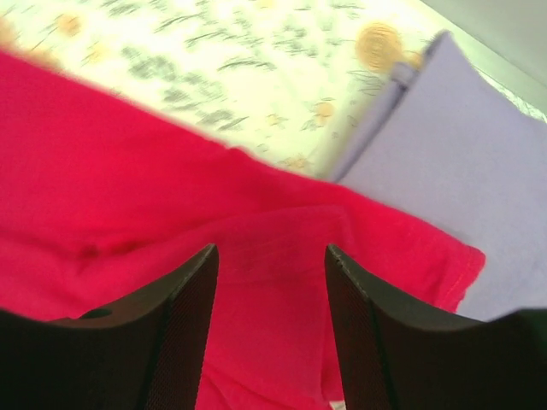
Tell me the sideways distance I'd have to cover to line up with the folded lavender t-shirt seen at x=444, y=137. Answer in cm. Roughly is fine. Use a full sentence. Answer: The lateral offset of the folded lavender t-shirt seen at x=444, y=137 from the gripper fingertips is 11 centimeters to the right.
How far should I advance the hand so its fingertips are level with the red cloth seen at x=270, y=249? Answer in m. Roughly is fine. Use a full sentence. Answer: In the pointing direction, the distance still to close between the jaws and the red cloth seen at x=270, y=249 is 0.03 meters.
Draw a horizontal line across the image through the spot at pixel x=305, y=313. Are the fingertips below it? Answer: No.
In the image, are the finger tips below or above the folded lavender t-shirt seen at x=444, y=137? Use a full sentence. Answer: In the image, the finger tips are below the folded lavender t-shirt seen at x=444, y=137.
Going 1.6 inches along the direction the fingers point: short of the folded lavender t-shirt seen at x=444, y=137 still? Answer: yes
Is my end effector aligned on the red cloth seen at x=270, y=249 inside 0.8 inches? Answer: no
